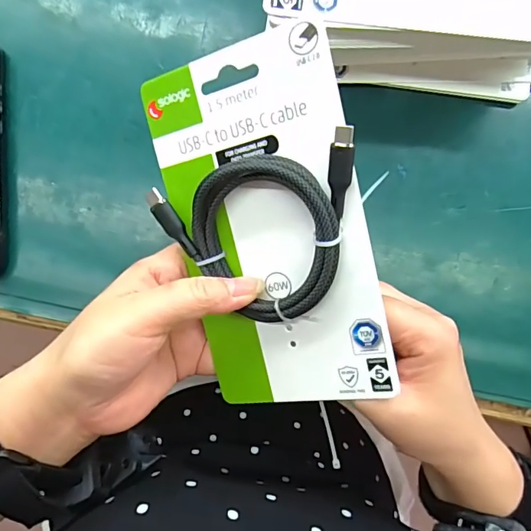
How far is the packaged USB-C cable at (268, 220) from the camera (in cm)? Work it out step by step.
Edge pixels: (228, 46), (304, 399)
Actual span ≈ 17.7 cm
Span in pixels = √((304 - 228)² + (399 - 46)²) = 361 px
Focal length ≈ 450 px
Distance = focal length × actual span / span in pixels = 450 × 17.7 / 361 = 22.1 cm
